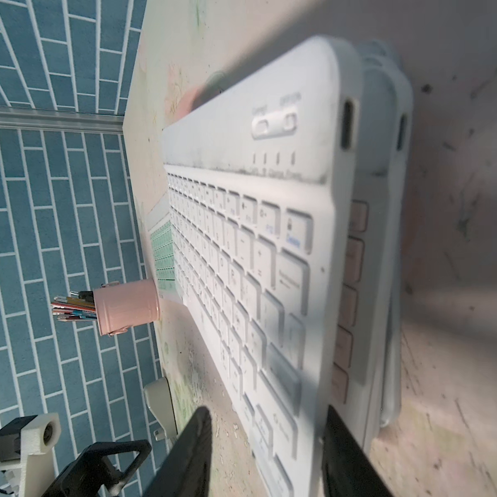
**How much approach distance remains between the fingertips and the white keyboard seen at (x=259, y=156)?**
0.03 metres

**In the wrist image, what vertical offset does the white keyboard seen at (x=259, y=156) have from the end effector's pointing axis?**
0.08 metres up

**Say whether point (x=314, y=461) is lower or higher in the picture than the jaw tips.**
lower

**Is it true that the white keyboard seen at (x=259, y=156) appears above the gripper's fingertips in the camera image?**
yes

